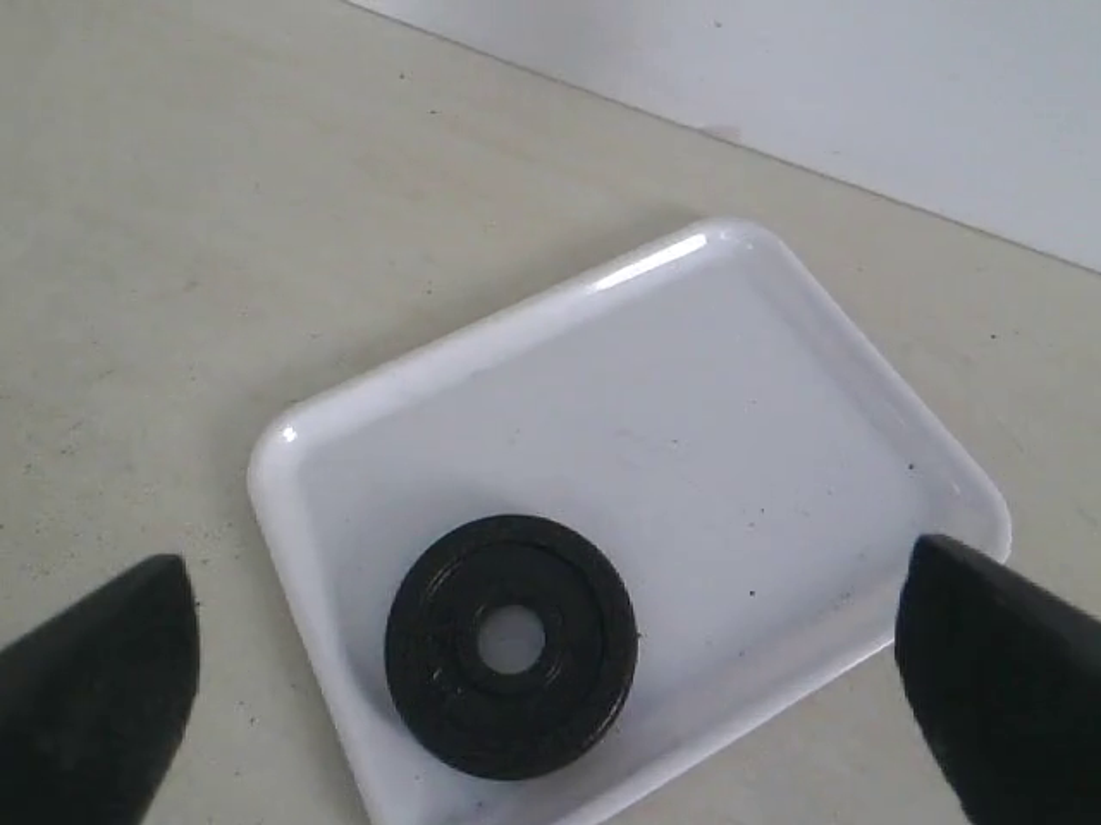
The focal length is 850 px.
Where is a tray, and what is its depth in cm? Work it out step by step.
Pixel: (688, 415)
Edge pixels: (315, 675), (918, 397)
Span in pixels = sqrt((918 - 315)**2 + (675 - 397)**2) = 664 px
Physical span ~ 27.4 cm
Depth = focal length * physical span / span in pixels = 850 * 27.4 / 664 = 35.1 cm
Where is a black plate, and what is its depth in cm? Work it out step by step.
Pixel: (511, 645)
Edge pixels: (511, 516), (511, 779)
Span in pixels = 779 - 516 = 263 px
Physical span ~ 9.6 cm
Depth = focal length * physical span / span in pixels = 850 * 9.6 / 263 = 31.0 cm
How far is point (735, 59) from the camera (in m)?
0.420
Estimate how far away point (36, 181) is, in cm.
46.7
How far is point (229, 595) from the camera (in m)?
0.345
